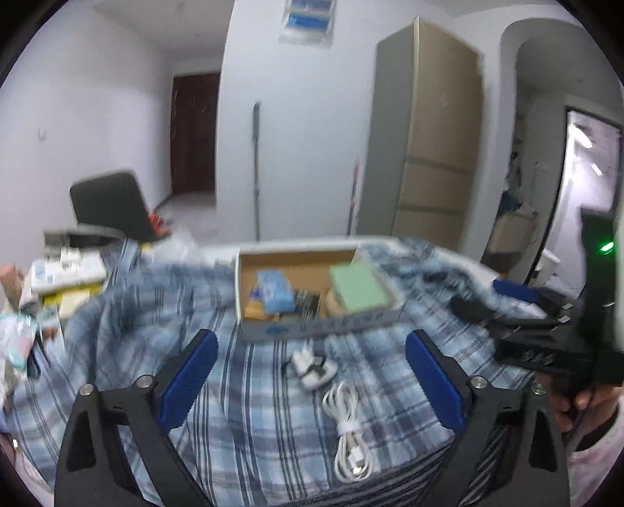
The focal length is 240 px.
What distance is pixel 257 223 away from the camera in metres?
1.496

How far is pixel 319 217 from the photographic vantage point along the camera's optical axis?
1.580 metres

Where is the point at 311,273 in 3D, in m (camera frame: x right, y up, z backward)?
(-0.002, -0.019, -0.452)

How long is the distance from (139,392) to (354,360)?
0.870 feet

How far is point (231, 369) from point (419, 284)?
1.227 feet

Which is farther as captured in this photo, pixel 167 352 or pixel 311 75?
pixel 311 75

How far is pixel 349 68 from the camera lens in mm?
1115

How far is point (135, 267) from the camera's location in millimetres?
359

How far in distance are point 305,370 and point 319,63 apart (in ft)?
5.122

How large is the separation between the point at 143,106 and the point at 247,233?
252.0 centimetres

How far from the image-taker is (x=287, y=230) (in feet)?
5.150

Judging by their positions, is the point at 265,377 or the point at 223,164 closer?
the point at 265,377

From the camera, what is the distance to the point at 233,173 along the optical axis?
1314mm

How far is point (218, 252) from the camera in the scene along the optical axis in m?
0.509

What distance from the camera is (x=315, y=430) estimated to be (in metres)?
0.197

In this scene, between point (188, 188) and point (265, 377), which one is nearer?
point (265, 377)

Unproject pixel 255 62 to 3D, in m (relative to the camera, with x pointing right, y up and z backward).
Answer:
(-0.327, 1.168, -1.001)
